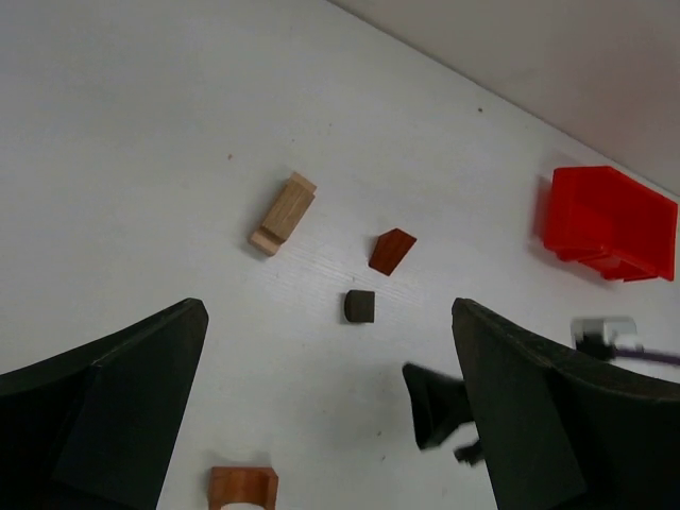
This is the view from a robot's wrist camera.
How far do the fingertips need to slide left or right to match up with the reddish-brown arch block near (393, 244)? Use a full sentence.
Lining my fingers up with the reddish-brown arch block near (393, 244) takes a sideways move of 0.06 m right.
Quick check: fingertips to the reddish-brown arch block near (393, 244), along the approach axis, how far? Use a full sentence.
Measured along the approach axis, the fingertips are short of the reddish-brown arch block near (393, 244) by 0.23 m.
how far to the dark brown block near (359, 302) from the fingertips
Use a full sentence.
Measured at the fingertips, my distance to the dark brown block near (359, 302) is 0.31 m.
